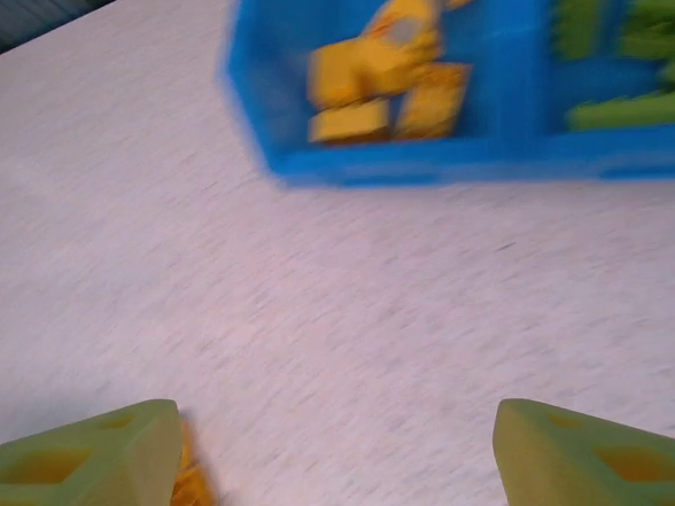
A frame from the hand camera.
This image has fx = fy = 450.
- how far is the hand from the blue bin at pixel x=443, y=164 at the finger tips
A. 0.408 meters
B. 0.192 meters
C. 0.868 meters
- B. 0.192 meters
